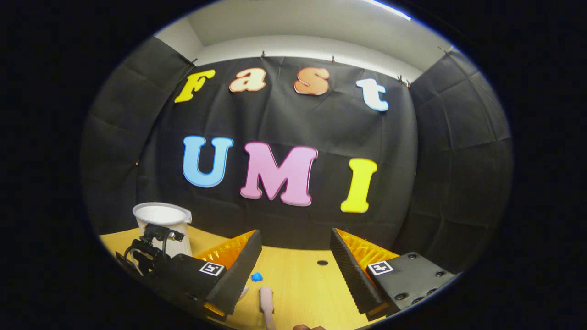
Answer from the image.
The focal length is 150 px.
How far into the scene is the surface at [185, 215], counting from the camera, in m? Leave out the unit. 0.400
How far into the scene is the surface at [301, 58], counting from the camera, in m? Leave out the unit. 0.670
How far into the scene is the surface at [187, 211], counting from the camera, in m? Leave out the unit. 0.430
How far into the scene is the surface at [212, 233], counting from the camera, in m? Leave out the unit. 0.663
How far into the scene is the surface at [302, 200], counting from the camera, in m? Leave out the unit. 0.671
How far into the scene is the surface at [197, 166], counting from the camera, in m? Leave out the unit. 0.657
